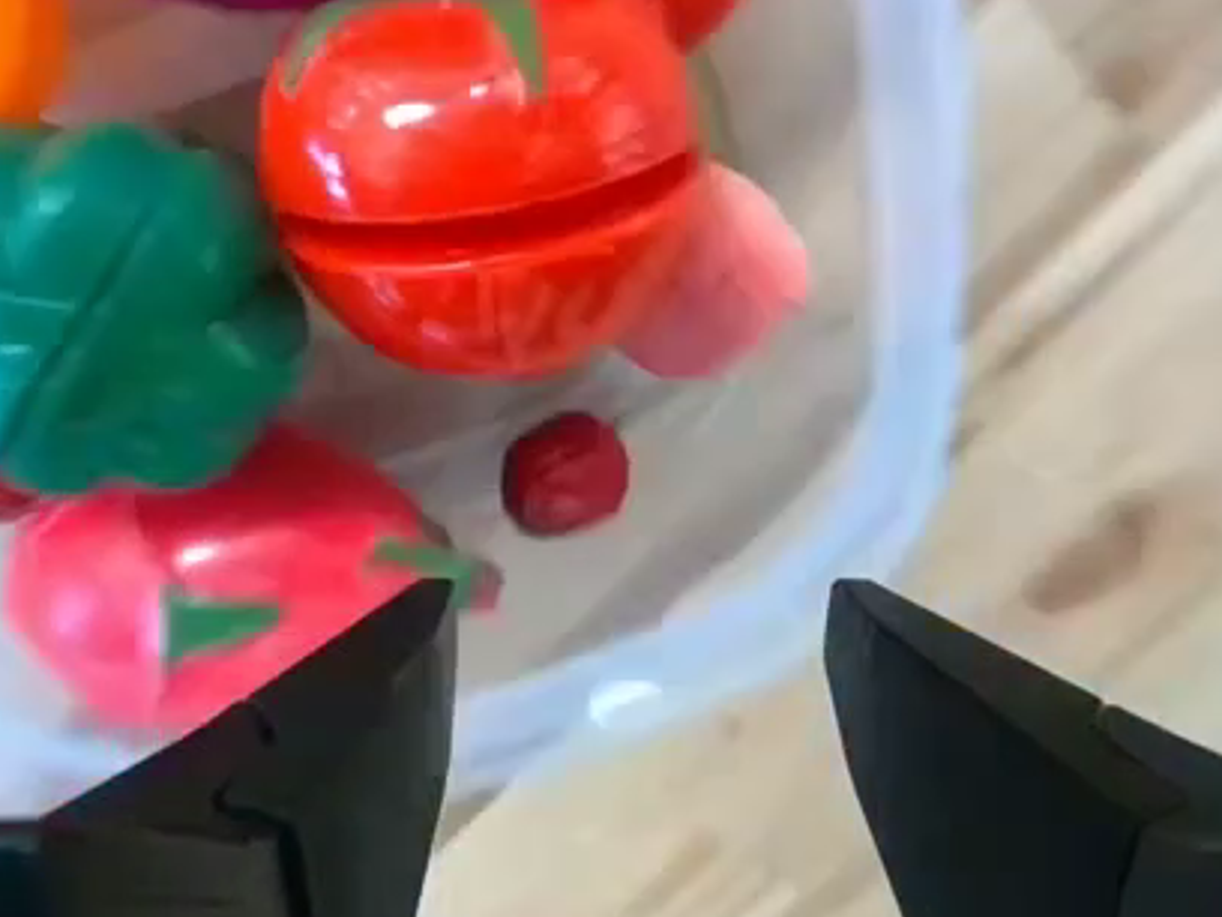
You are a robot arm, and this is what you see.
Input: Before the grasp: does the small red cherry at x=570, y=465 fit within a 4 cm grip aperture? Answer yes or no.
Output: yes
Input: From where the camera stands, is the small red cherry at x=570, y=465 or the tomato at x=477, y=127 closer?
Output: the tomato
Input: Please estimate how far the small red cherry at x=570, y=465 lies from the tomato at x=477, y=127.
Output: 2.9 in
